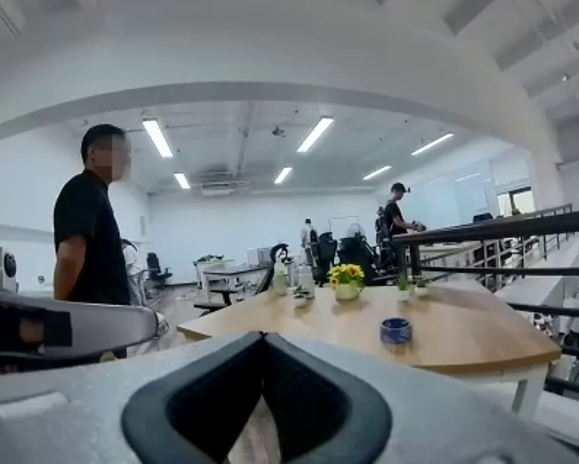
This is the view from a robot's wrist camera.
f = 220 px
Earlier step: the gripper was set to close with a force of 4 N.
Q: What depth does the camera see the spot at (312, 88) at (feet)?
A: 4.8ft.
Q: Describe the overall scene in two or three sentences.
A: A gripper with dark jaws faces a wooden table in a bright, white-walled workspace with ceiling strip lights. Several items, including yellow flowers and a blue ring-shaped object, sit on the table. People in dark tops stand around the room, with desks, chairs and equipment behind them.
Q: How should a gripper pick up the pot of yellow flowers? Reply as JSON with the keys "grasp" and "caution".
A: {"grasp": "close gently around the sides of the pot", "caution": "keep it upright and avoid squeezing the flowers"}
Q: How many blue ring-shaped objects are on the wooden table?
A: Just one
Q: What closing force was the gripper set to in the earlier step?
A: The gripper was set to close with a force of 4 N.
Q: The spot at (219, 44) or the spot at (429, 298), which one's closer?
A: The spot at (429, 298).
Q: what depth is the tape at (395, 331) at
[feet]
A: 1.8ft.
